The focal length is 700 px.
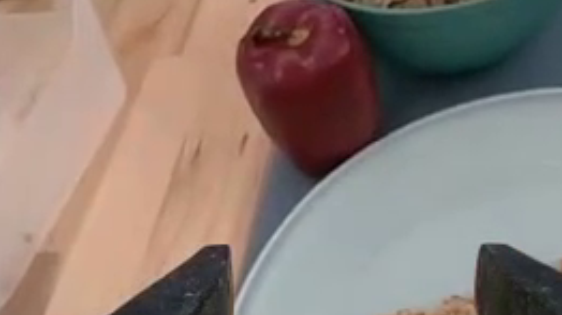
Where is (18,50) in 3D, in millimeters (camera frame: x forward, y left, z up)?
(483, 182, 74)

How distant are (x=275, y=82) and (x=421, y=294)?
10.7 centimetres

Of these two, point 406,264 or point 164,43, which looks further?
point 164,43

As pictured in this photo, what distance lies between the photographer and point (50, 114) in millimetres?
370

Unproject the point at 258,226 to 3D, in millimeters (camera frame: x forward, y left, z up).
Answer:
(339, 11, -33)

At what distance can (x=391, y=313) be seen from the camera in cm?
27.9

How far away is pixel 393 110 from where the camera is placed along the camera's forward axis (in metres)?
0.362

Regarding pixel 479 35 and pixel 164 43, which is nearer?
pixel 479 35

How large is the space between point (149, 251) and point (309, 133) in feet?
0.344

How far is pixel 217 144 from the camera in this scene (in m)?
0.385

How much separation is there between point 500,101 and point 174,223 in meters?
0.172

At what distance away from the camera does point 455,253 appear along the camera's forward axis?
0.955 feet

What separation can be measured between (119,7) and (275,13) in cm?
23.6

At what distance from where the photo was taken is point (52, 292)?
1.146 feet

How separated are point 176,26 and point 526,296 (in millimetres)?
414

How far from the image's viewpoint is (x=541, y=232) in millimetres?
287

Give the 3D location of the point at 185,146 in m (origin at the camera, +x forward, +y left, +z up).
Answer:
(0.393, 0.054, 0.006)

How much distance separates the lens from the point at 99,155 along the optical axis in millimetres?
408

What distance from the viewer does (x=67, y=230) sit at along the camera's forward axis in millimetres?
375

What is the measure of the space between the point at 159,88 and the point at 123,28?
8.0 centimetres

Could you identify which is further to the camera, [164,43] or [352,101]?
[164,43]
